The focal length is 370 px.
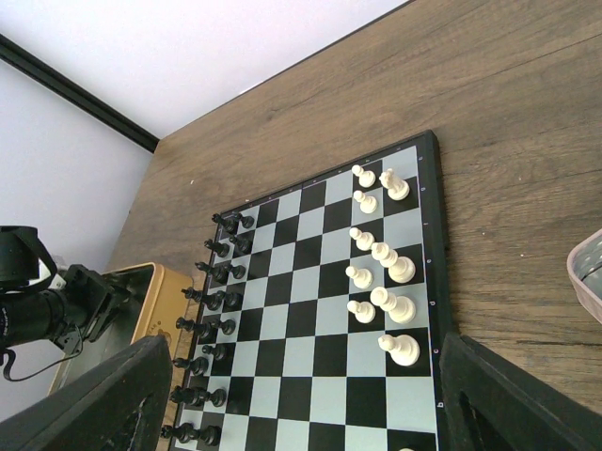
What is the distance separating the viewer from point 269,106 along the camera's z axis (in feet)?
1.85

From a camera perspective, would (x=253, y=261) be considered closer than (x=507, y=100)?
No

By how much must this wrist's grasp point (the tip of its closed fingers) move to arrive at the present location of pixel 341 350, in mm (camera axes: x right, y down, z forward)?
(31, 62, 185)

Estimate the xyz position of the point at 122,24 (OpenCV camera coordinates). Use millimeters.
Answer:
(-290, -329, 596)

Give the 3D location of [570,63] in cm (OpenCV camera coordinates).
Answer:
(21.0, -12.5, 28.1)

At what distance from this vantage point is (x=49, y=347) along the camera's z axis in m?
0.66

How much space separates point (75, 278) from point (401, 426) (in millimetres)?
432

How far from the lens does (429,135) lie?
319mm

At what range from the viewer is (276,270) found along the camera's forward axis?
0.37m

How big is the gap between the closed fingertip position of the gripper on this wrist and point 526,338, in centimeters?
19.0

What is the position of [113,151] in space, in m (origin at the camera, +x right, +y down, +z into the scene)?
(-0.413, -0.164, 0.811)

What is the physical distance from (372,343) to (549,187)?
16.6cm

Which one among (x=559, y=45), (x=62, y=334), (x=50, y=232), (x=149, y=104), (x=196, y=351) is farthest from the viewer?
(x=149, y=104)

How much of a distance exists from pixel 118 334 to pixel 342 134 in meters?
0.41

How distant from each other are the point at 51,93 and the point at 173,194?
0.36 meters

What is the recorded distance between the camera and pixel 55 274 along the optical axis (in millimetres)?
460

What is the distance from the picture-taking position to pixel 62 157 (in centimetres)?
73.0

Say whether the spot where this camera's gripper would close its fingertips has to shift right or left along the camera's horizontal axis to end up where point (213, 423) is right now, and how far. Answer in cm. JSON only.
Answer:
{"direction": "left", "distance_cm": 8.0}

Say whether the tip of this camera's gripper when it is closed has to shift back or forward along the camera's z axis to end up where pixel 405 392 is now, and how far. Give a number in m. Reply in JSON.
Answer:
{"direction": "forward", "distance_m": 0.142}

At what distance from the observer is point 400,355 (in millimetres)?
239

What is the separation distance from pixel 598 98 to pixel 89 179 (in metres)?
0.82

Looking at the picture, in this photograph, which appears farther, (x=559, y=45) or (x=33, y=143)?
(x=33, y=143)

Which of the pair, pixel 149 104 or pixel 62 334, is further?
pixel 149 104

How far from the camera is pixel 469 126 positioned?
315mm

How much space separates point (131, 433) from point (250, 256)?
32.4cm

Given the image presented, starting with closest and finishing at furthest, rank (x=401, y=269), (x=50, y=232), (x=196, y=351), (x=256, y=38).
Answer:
(x=401, y=269) < (x=196, y=351) < (x=256, y=38) < (x=50, y=232)

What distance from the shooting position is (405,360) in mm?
241
